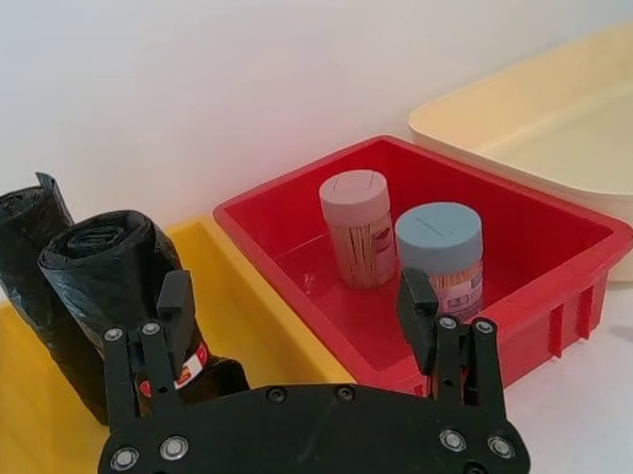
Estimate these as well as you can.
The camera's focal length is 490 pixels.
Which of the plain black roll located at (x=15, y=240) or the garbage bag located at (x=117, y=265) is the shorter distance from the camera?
the garbage bag
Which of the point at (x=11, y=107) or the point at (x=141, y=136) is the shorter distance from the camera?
the point at (x=11, y=107)
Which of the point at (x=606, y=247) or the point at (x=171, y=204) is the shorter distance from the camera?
the point at (x=606, y=247)
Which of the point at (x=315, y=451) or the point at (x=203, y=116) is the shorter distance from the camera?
the point at (x=315, y=451)
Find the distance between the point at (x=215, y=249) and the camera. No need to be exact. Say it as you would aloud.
thirty-nine centimetres
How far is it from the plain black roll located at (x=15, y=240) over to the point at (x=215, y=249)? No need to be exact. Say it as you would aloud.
seventeen centimetres
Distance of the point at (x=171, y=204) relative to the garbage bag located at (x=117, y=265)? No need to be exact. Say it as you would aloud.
twenty-eight centimetres
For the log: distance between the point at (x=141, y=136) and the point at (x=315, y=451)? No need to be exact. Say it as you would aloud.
thirty-eight centimetres
